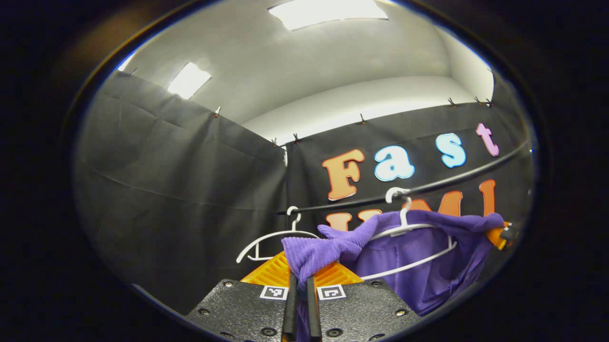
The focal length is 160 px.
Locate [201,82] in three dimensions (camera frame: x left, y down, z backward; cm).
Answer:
(165.8, -167.2, -160.5)

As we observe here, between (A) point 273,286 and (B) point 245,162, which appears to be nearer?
(A) point 273,286

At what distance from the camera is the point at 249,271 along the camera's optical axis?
61.3 cm

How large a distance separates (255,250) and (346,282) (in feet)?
2.658

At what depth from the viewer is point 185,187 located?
53.6 cm

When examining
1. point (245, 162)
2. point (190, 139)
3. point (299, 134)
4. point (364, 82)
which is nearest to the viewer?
point (190, 139)

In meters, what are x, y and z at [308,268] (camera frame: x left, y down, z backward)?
(-0.003, 0.073, -0.085)

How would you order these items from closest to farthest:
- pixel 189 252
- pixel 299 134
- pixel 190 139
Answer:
pixel 189 252
pixel 190 139
pixel 299 134

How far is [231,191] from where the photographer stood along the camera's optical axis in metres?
0.740

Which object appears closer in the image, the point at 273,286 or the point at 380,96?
the point at 273,286

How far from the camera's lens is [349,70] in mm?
1626

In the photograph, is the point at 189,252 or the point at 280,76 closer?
the point at 189,252

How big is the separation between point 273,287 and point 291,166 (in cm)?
109.0

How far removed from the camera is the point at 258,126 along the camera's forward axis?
2436 mm

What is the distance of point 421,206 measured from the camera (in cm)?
56.2

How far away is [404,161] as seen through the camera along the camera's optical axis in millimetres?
709

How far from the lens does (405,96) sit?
1.298 metres

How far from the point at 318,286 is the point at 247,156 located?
94.0cm

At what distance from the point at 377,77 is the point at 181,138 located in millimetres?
2508

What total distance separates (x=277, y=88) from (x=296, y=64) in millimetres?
550

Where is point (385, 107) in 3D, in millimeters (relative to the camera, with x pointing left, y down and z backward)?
(-943, -871, -1429)

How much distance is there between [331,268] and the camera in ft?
0.287

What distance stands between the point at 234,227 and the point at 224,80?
7.787ft
